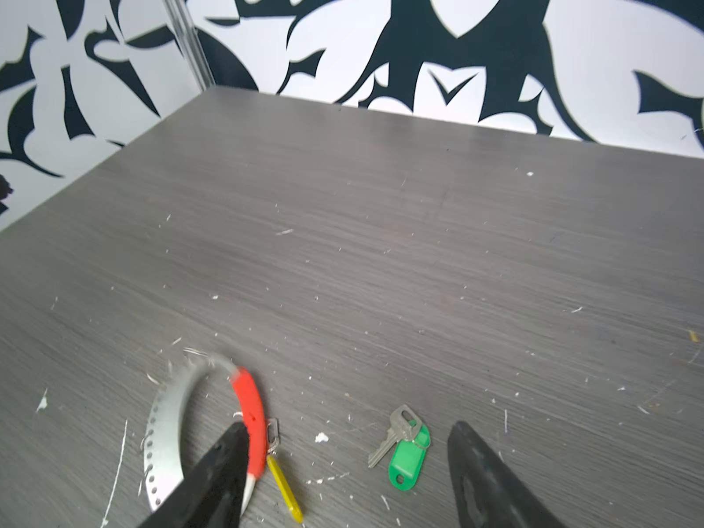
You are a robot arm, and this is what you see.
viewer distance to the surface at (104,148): 61 centimeters.
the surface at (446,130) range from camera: 52 centimeters.
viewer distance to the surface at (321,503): 22 centimeters.
